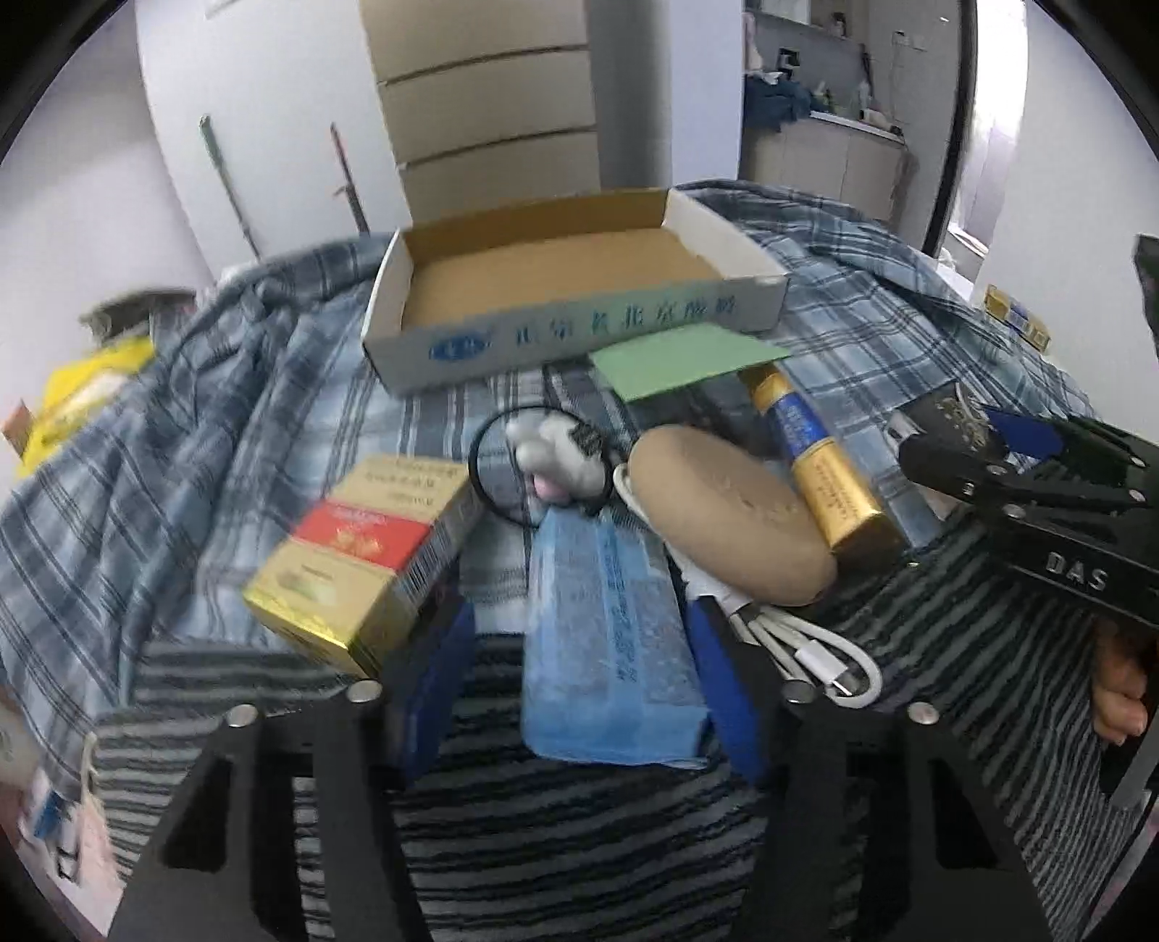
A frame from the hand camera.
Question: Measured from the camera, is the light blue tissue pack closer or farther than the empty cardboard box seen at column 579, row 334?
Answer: Closer.

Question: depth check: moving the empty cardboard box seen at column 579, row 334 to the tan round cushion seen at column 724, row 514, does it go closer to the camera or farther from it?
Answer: Closer.

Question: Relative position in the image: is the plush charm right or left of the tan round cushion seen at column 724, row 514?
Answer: Left.

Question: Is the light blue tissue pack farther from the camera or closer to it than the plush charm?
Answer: Closer.

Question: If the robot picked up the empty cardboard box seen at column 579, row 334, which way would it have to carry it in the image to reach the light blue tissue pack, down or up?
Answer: Down.

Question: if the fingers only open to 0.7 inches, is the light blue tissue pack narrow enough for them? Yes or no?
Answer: No.

